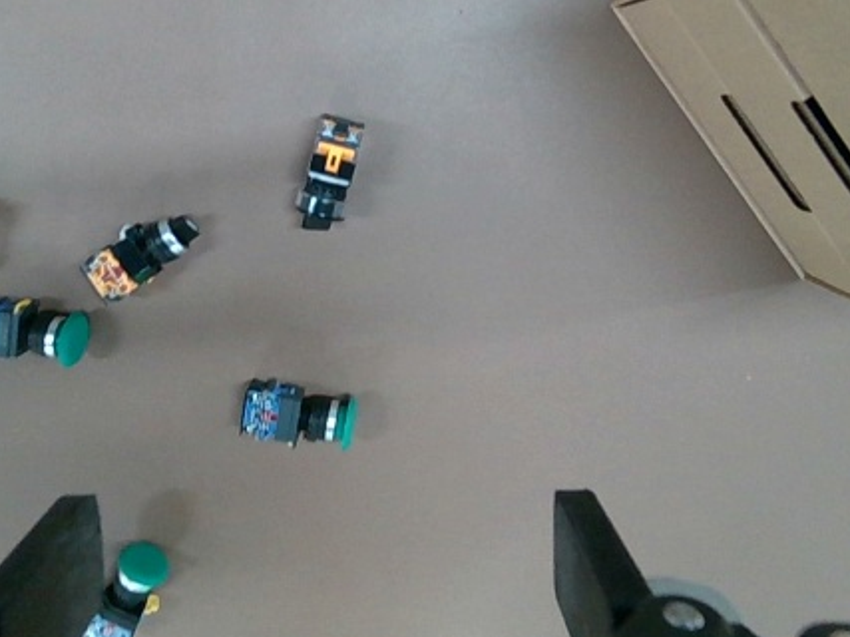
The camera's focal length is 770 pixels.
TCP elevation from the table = 381 mm
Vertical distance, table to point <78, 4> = 0 mm
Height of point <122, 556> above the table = 20 mm
